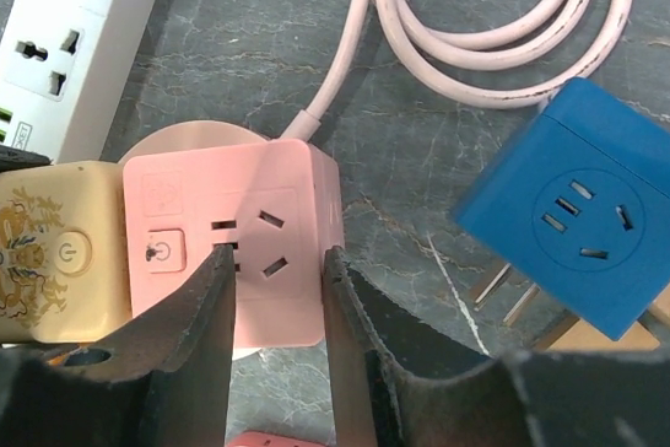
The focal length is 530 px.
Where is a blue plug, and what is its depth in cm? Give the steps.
Position in the image: (596, 203)
Opposite edges: (536, 283), (657, 127)
Apparent span = √((657 - 536)² + (283 - 127)²) = 197 px
Physical span ≈ 5.8 cm
Depth = focal length × physical span / apparent span = 530 × 5.8 / 197 = 15.6 cm
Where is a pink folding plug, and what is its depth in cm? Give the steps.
Position in the image: (247, 197)
Opposite edges: (229, 146), (242, 348)
Apparent span = √((242 - 229)² + (348 - 146)²) = 202 px
Physical span ≈ 5.8 cm
Depth = focal length × physical span / apparent span = 530 × 5.8 / 202 = 15.2 cm
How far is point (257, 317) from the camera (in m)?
0.15
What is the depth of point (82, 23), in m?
0.23
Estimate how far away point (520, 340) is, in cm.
21.7
